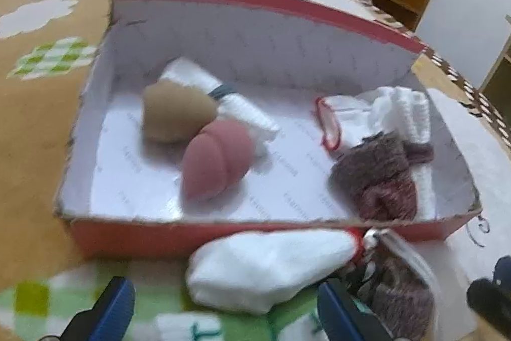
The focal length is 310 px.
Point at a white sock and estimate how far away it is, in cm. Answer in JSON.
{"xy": [268, 269], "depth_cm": 11.6}
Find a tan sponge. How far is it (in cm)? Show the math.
Position in the image: (174, 111)
Edges: (142, 110), (217, 112)
Span in the image = sqrt((217 - 142)**2 + (112 - 110)**2) = 75 px
Physical span ~ 4.7 cm
Depth = focal length * physical span / span in the image = 310 * 4.7 / 75 = 19.4 cm
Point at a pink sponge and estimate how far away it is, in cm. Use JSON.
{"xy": [216, 162], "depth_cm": 16.9}
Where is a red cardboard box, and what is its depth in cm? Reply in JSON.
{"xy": [146, 238], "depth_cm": 14.0}
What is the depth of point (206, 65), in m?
0.243
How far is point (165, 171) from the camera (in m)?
0.196
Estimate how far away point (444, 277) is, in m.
0.182
